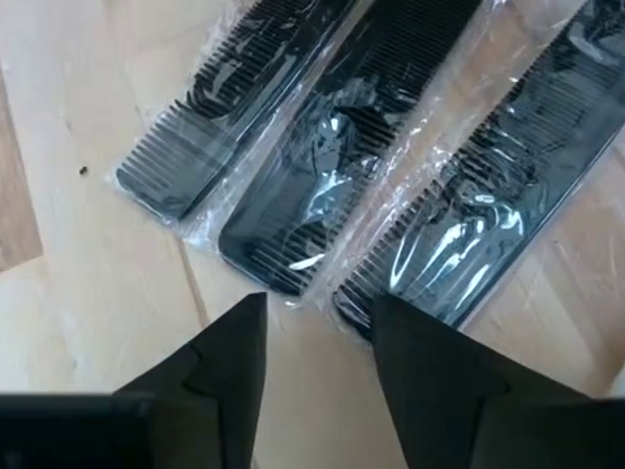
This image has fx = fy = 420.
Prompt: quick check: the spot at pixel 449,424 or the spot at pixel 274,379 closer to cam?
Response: The spot at pixel 449,424

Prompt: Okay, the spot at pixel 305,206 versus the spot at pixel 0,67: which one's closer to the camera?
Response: The spot at pixel 305,206

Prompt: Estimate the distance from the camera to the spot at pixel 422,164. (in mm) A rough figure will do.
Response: Around 122 millimeters

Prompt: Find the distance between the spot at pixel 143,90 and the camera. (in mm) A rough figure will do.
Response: Around 136 millimeters

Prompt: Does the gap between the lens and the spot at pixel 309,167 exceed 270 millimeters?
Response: Nope

